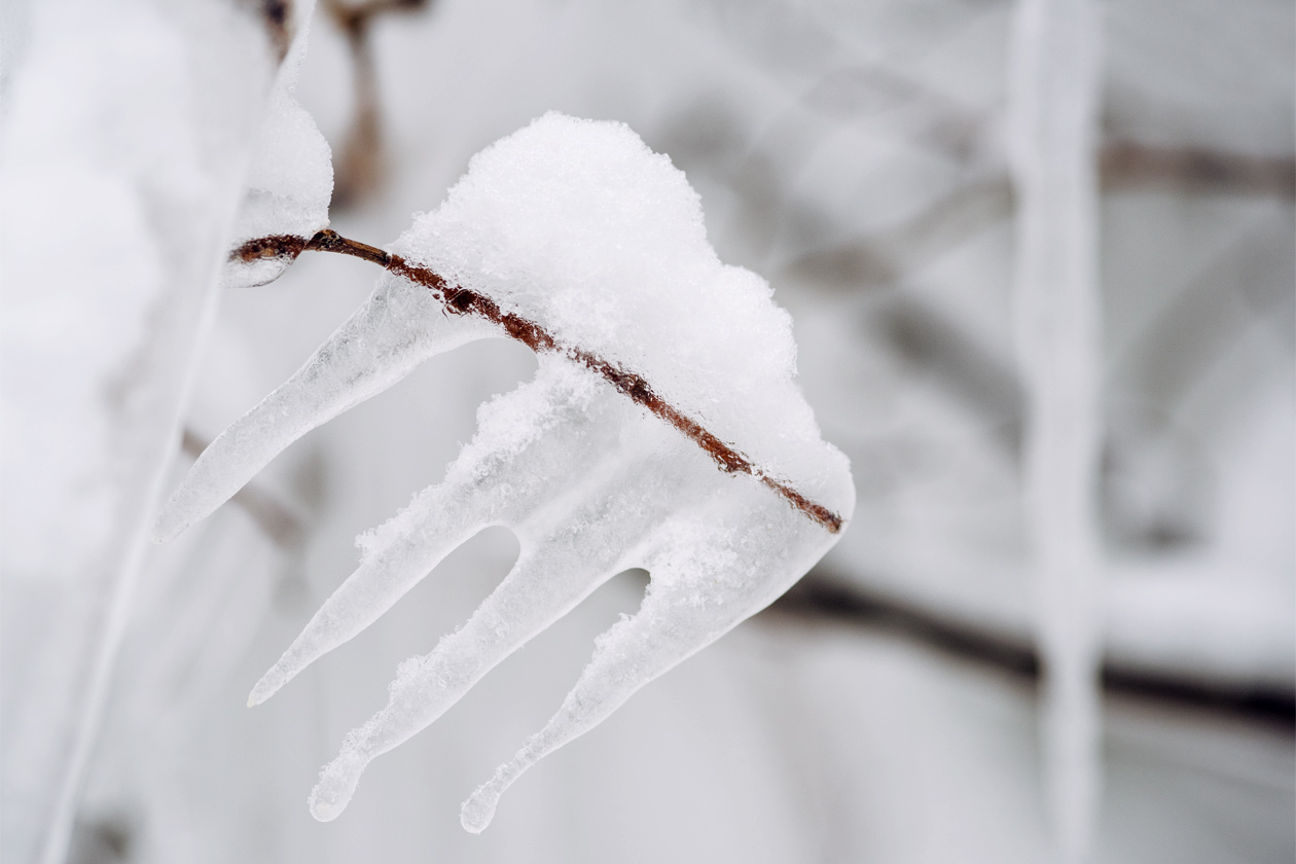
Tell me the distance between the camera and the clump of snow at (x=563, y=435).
122mm.
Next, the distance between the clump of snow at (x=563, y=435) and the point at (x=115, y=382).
60mm.
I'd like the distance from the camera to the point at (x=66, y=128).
86mm.
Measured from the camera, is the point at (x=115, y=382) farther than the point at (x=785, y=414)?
No.
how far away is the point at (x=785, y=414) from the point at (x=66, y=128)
103mm.
